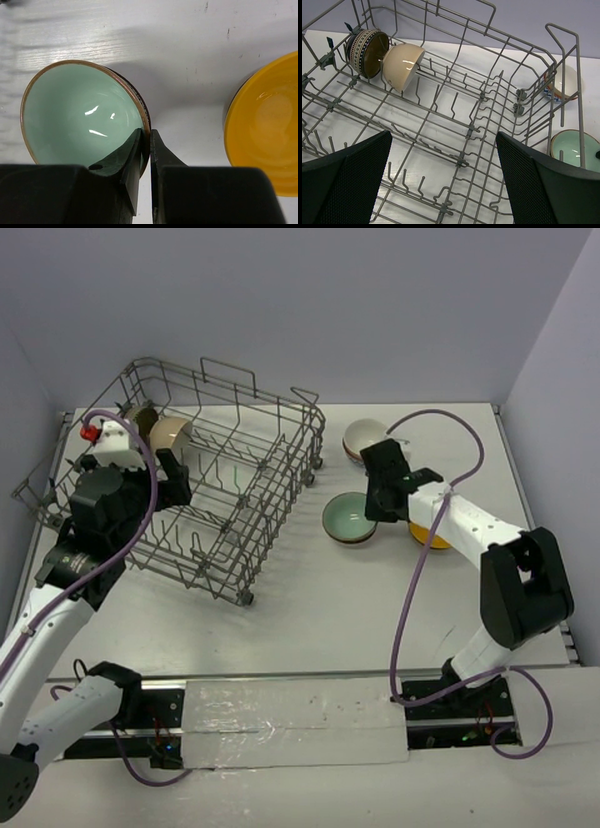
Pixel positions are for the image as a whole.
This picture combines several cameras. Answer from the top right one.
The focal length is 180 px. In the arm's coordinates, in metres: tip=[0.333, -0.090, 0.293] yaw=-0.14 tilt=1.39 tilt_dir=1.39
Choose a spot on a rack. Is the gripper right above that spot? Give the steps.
Rack: at (444, 135)
Where the gripper would land: (423, 182)
Gap right in the picture ≈ 0.041 m
Gap up in the picture ≈ 0.105 m
Picture right, in the arm's axes = (cos(yaw), sin(yaw)) = (cos(-0.14), sin(-0.14)) = (0.990, -0.140)
Picture up, in the arm's axes = (-sin(yaw), cos(yaw)) = (0.140, 0.990)
Move = gap right × picture right + gap up × picture up = 0.041 × (0.990, -0.140) + 0.105 × (0.140, 0.990) = (0.055, 0.098) m
New position = tip + move = (0.333, -0.090) + (0.055, 0.098) = (0.388, 0.008) m
Length of the move = √(0.055² + 0.098²) = 0.112 m
Lined up (within 0.02 m)? 0.112 ≥ 0.02, so no
